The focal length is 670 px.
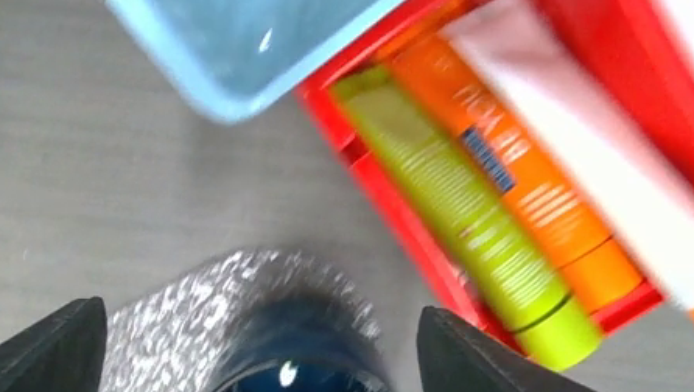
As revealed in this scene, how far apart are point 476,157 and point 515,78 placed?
0.036m

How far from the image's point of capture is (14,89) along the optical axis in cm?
31.2

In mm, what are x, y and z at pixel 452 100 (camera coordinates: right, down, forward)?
(45, -41, 305)

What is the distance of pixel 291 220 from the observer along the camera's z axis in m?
0.331

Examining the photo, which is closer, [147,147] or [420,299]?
[147,147]

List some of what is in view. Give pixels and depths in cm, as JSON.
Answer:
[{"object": "red tray", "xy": [665, 69], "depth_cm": 25.4}]

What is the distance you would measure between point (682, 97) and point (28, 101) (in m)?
0.278

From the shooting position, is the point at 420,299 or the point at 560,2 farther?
the point at 420,299

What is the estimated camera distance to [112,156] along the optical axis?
320 mm

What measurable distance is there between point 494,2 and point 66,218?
0.739ft

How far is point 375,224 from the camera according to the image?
335mm

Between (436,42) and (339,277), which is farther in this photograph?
(339,277)

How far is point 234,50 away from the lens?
0.313m

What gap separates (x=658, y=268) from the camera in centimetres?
28.1

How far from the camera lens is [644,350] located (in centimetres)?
35.5

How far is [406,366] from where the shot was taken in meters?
0.348

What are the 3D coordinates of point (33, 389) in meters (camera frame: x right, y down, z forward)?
(-0.050, 0.031, 0.100)

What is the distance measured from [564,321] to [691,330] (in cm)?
11.7
